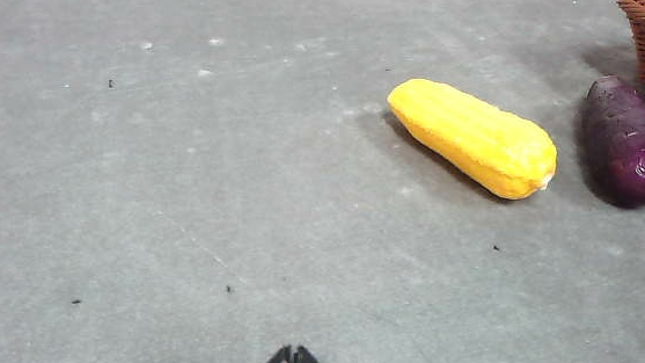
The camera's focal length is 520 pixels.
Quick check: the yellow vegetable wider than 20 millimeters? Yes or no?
Yes.
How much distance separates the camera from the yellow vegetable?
304 millimeters.
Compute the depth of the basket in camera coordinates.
411 millimeters.
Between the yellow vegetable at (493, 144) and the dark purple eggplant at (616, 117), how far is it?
97 millimeters.
